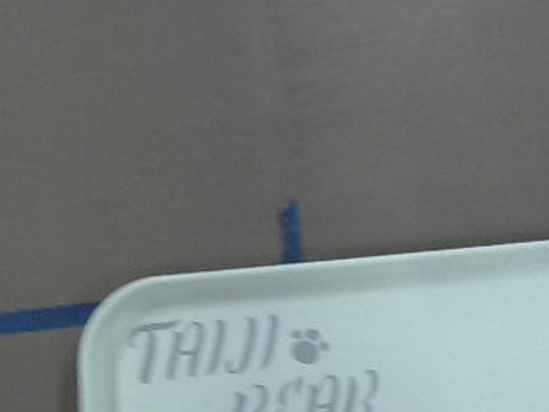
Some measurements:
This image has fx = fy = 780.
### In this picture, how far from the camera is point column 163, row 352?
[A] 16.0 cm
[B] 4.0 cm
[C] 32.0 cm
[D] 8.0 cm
C

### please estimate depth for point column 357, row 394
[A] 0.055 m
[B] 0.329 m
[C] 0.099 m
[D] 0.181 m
B

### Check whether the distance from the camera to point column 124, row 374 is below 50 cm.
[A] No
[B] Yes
B

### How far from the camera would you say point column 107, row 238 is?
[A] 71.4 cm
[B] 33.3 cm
B

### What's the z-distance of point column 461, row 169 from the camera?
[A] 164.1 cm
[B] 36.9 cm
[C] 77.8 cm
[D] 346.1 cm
B

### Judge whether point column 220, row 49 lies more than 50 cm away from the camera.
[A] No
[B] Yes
A

